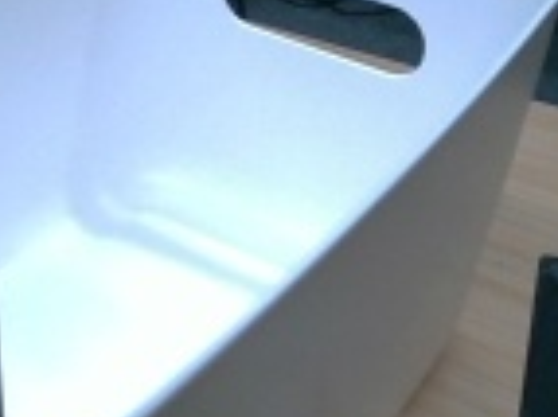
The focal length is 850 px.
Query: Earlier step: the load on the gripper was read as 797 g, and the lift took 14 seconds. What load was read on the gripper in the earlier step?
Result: 797 g
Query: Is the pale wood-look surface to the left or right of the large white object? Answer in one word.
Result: Right
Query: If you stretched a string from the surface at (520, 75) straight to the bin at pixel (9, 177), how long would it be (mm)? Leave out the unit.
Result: 200
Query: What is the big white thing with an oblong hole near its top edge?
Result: It looks like an open white bin or box with a handle hole.
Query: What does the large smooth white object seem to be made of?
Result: It seems to be made of white plastic.
